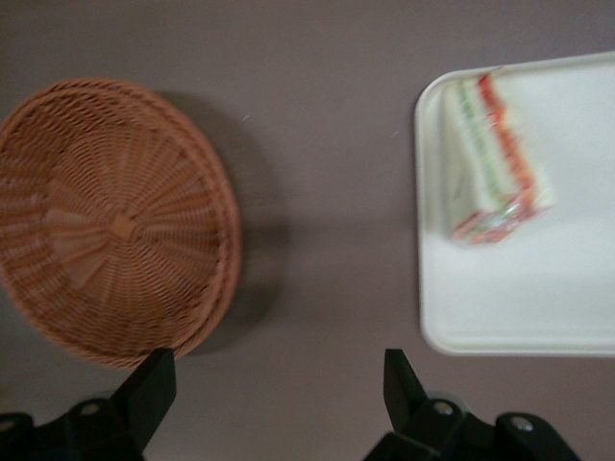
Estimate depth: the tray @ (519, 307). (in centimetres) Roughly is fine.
36 cm
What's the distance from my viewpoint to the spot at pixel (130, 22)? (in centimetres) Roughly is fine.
38 cm
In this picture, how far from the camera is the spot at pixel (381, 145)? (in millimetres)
355 mm
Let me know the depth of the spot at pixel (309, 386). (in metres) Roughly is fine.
0.42 m
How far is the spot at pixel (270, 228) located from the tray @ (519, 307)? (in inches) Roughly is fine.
10 in
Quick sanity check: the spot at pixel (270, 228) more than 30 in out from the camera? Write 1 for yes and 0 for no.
0
